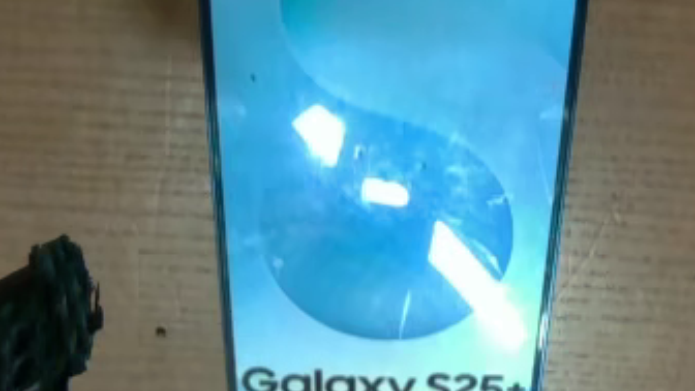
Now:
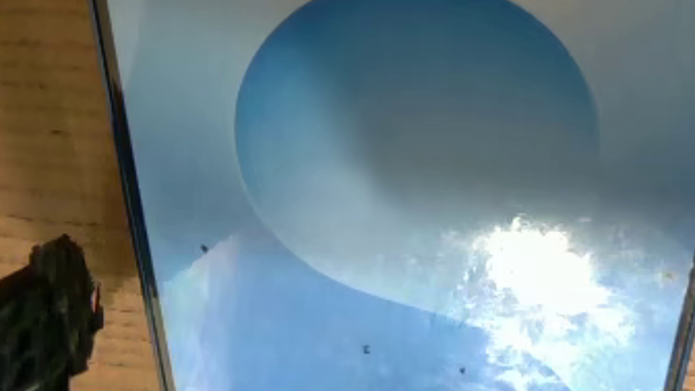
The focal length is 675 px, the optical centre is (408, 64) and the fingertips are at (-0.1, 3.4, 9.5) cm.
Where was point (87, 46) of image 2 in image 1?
out of view
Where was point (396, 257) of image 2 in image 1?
[381, 82]
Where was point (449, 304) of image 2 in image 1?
[415, 114]
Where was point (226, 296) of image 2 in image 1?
[265, 114]
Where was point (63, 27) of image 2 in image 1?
out of view
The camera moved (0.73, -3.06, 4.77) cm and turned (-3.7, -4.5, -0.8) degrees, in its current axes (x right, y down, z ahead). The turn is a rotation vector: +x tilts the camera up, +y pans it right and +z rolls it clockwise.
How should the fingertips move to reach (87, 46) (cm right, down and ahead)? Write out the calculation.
Same point in image 1: out of view, so can't triangulate
Estimated depth ≈ 8.7 cm
Right of the camera = (x − centre x) × depth / focal length = (87 − 408) × 8.7 / 675 = -4.1 cm
Down from the camera = (y − centre y) × depth / focal length = (46 − 64) × 8.7 / 675 = -0.2 cm
From the fingertips = (right, down, depth) − fingertips = (-4.1, -0.2, 8.7) − (-0.1, 3.4, 9.5) = (-4.0, -3.6, -0.8) cm
Would closing now pinch that exact spot? no
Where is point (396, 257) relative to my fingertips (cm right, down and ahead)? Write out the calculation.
Same point in image 1: (381, 82)
Lens distortion: small
With the camera's turn undone = (381, 82) rotated by (3.7, 4.5, 0.8) degrees = (434, 38)
Parallax in y = 38 − 257 = -219 px
Pixels from centre = 38 − 64 = -26 px
Depth = (focal length × move down − pixels from centre × move ahead) / parallax = (675 × (-3.06) − (-26) × 4.77) / (-219) = (-2065.5 − (-124.02)) / (-219) = -1941.48 / (-219) = 8.9 cm
Right of the camera = (x − centre x) × depth / focal length = (396 − 408) × 8.9 / 675 = -0.2 cm
Down from the camera = (y − centre y) × depth / focal length = (257 − 64) × 8.9 / 675 = 2.5 cm
From the fingertips = (right, down, depth) − fingertips = (-0.2, 2.5, 8.9) − (-0.1, 3.4, 9.5) = (-0.1, -0.9, -0.6) cm
Would closing now pinch that exact spot? maybe
